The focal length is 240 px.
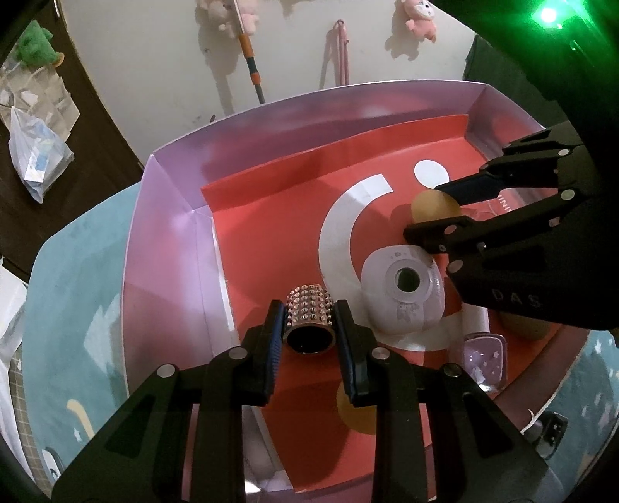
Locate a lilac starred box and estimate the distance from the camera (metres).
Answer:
(484, 358), 0.088 metres

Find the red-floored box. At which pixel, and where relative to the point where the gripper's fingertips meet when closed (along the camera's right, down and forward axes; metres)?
(271, 217), offset (-0.026, -0.056, 0.039)

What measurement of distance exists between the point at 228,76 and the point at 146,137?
491mm

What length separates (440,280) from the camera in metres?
0.113

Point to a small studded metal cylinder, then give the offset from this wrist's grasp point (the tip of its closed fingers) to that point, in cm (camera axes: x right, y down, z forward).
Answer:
(308,315), offset (0.1, -0.4, -2.7)

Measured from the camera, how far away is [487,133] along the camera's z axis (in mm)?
180

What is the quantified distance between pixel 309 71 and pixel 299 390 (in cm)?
108.8

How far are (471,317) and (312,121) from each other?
162 mm

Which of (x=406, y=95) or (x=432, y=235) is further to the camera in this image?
(x=406, y=95)

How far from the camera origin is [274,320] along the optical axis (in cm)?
9.8

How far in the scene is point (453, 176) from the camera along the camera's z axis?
0.560ft

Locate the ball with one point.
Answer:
(431, 207)

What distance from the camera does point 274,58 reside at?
0.733 m

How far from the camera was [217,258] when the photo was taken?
0.518ft

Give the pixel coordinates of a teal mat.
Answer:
[70,279]

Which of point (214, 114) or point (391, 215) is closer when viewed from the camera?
point (391, 215)

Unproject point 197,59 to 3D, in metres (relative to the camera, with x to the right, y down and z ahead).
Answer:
(-0.433, -0.739, 0.651)

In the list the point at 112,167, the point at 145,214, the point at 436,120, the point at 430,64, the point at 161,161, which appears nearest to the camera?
the point at 145,214

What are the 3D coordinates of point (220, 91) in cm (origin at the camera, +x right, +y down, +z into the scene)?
(-36.9, -66.2, 81.0)

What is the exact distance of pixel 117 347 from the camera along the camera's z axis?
5.23 inches

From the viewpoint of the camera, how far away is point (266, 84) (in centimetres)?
83.3

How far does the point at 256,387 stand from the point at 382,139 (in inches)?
7.35
